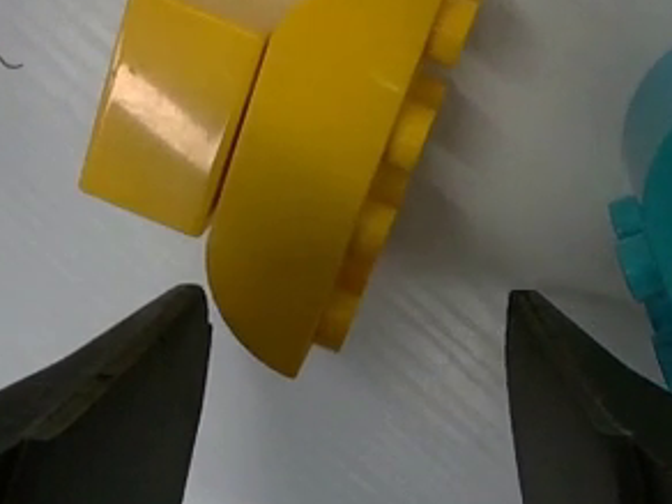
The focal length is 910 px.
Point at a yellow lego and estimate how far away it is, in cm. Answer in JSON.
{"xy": [325, 146], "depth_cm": 12.1}
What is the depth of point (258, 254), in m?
0.128
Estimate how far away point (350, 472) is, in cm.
17.6
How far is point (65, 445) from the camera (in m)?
0.086
